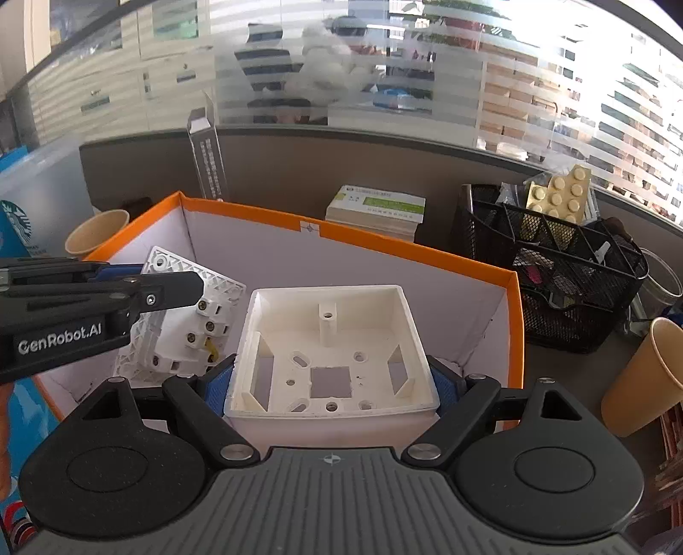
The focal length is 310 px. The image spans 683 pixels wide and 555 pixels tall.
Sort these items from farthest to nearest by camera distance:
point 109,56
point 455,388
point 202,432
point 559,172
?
1. point 109,56
2. point 559,172
3. point 455,388
4. point 202,432

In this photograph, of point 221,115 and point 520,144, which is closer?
point 520,144

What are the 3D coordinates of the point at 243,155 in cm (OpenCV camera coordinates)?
(-10.4, -15.4, 35.4)

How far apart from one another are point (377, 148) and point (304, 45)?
136 millimetres

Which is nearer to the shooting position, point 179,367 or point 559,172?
point 179,367

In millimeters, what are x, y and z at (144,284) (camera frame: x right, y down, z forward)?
(-84, 1, 128)

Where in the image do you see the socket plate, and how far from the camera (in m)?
(184, 325), 0.167 m

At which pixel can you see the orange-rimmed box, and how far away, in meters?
(515, 325), 0.152 meters

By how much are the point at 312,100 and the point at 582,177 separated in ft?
0.958

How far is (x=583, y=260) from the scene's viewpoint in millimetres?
196

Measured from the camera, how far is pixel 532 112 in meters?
0.227

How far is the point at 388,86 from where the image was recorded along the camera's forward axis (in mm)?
264

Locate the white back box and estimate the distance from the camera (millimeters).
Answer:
(337, 350), 152 millimeters

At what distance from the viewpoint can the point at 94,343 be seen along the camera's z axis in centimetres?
8.5

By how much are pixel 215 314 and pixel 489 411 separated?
161 millimetres

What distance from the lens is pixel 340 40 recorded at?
245 mm

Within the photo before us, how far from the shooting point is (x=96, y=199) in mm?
493

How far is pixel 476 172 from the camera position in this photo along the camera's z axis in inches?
11.14

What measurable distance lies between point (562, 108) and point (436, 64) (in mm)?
131

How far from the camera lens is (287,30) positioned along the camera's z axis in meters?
0.249
